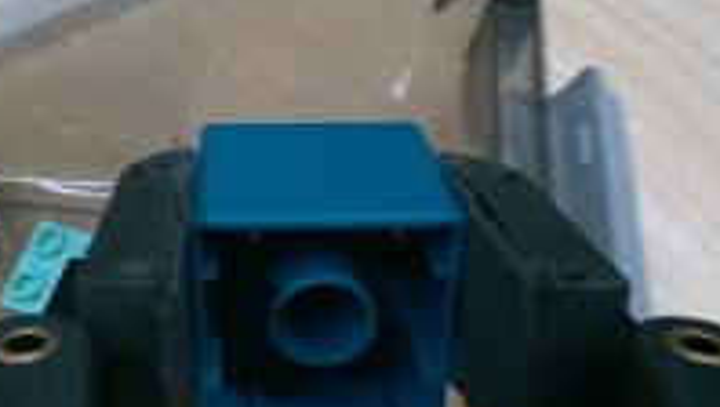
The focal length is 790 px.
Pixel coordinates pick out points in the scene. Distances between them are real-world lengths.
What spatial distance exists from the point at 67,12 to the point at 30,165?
0.237 ft

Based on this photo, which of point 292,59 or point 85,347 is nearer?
point 85,347

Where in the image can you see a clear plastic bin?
(510, 38)

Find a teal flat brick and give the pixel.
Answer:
(41,263)

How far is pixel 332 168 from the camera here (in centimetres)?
9.7

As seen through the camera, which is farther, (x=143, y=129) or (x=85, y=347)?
(x=143, y=129)

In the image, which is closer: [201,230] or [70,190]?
[201,230]

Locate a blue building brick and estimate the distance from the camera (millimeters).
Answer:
[318,274], 86 millimeters

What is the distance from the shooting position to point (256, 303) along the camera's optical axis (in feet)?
0.307

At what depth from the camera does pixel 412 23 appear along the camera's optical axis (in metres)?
0.207

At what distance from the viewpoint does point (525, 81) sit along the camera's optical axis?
162 mm

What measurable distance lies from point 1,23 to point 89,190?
90 millimetres

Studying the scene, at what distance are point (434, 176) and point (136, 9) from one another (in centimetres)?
26.7

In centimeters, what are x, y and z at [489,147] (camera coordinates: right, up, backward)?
(2.4, 1.1, -15.9)

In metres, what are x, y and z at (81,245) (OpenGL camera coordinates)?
(-0.091, -0.014, -0.250)

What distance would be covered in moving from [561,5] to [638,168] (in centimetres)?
8.3

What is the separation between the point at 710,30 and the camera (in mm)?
346

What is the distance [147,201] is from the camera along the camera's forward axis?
0.277ft

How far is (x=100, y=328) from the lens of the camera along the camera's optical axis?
0.230 ft

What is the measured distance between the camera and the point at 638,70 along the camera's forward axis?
333 millimetres
